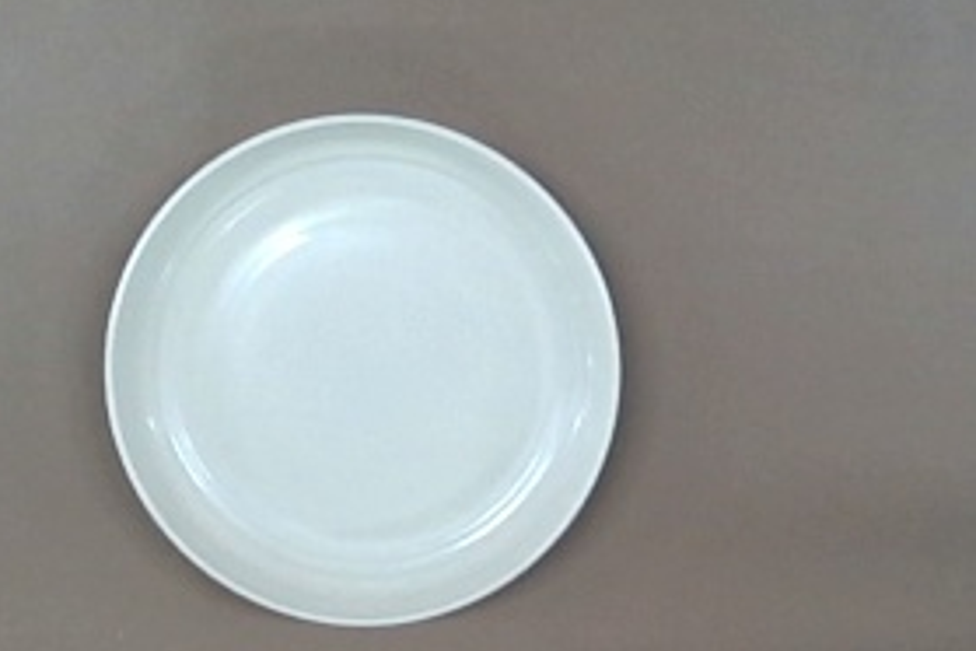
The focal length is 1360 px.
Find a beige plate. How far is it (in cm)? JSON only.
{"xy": [362, 372], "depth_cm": 54.2}
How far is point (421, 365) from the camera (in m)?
0.542
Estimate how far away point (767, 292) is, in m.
0.543
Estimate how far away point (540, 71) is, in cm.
52.9
